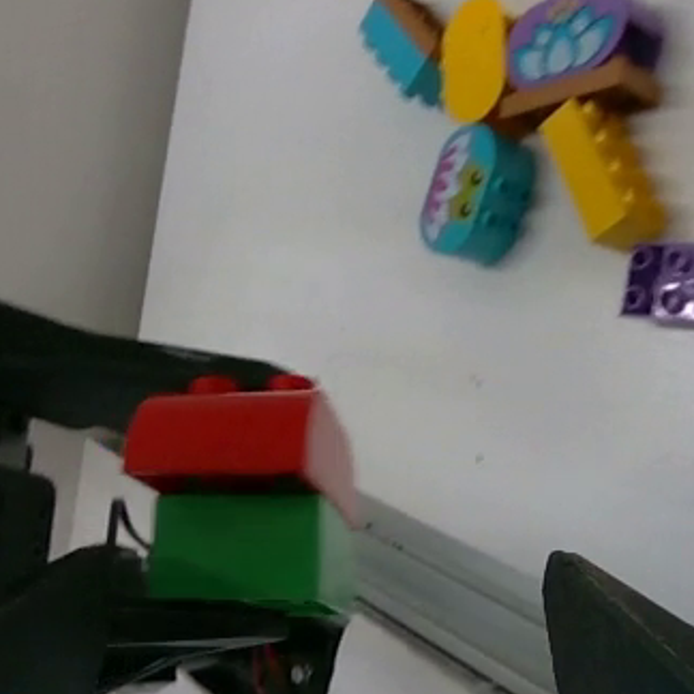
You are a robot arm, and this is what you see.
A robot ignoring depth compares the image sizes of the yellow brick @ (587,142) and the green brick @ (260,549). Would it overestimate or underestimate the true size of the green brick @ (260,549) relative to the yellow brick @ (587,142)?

overestimate

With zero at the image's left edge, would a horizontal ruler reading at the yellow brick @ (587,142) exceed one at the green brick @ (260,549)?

yes

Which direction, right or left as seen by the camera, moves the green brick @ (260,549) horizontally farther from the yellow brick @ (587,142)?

left

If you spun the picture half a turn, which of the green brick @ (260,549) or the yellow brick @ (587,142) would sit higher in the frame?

the green brick

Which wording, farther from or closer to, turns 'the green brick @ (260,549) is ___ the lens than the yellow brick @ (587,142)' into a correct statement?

closer to

